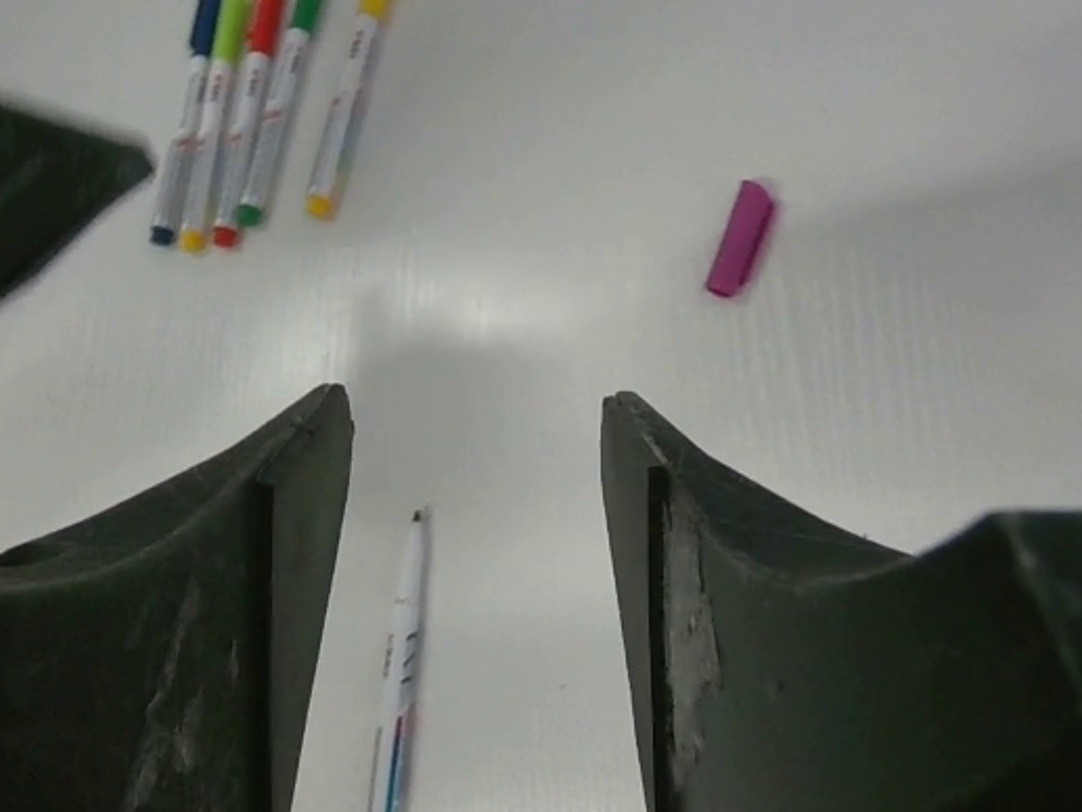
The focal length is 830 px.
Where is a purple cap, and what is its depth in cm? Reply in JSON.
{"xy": [754, 208], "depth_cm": 29.1}
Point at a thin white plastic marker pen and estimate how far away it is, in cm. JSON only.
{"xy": [233, 1], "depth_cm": 42.1}
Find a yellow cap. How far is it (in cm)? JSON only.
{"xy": [373, 1], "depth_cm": 38.8}
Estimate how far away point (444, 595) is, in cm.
29.9
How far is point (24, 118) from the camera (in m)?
0.233
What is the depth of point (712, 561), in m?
0.073
